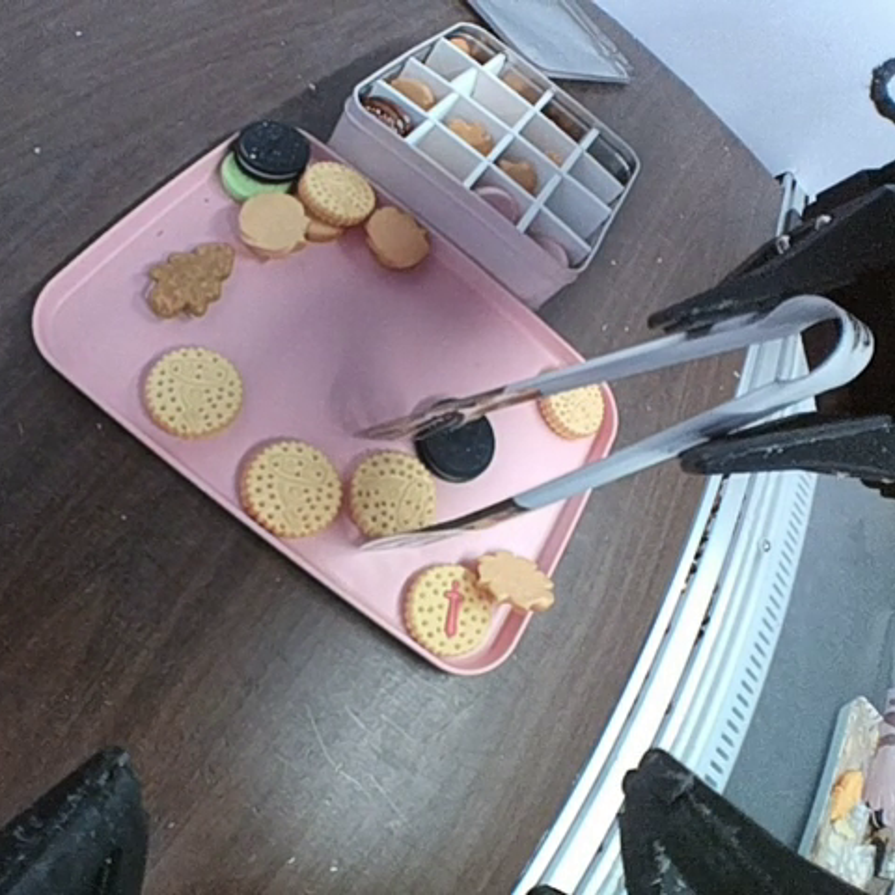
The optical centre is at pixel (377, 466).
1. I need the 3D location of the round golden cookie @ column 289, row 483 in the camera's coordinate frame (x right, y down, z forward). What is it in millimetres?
(-42, 8, 299)
